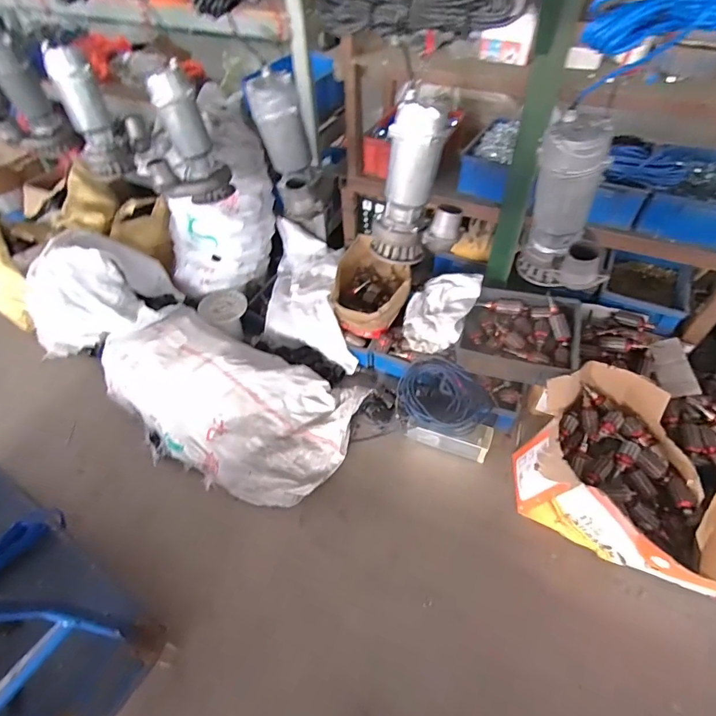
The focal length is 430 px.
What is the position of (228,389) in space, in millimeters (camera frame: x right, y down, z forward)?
(-466, 113, 1554)

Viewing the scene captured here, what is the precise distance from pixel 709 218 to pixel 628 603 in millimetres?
1190

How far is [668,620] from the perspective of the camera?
123.7cm

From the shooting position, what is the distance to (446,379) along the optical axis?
65.36 inches

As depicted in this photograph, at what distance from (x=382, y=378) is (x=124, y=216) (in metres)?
1.379

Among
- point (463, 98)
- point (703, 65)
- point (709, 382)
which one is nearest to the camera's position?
point (703, 65)

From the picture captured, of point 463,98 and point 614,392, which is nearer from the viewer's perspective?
point 614,392

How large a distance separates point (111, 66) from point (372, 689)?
280.5cm

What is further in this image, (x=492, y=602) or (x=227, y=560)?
(x=227, y=560)

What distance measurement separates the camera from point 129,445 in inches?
70.99

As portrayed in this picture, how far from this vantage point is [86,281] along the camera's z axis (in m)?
1.560

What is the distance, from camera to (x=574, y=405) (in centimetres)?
145.1

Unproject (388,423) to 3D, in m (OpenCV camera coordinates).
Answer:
(0.124, 0.263, 1.737)

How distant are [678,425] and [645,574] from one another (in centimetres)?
49.1

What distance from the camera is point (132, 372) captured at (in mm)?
1641

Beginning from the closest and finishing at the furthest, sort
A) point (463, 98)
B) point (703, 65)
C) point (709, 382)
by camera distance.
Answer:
point (703, 65) → point (709, 382) → point (463, 98)

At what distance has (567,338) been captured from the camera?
5.007 feet

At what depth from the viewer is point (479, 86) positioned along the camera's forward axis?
1.461 m

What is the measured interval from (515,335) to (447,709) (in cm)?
113.8

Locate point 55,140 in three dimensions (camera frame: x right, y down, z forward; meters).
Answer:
(-1.286, -0.922, 1.840)

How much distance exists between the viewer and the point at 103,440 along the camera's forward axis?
70.29 inches

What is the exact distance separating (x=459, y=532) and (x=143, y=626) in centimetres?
93.3

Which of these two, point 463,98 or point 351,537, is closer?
point 351,537
